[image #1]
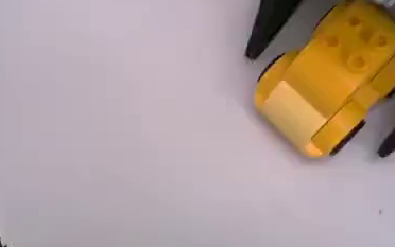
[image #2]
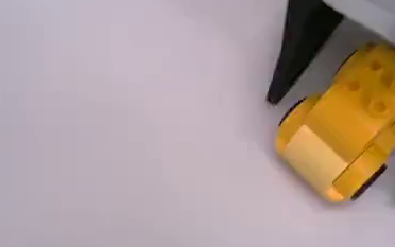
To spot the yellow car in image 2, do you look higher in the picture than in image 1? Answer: no
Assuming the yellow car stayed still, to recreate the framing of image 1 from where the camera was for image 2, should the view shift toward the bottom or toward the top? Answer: toward the bottom
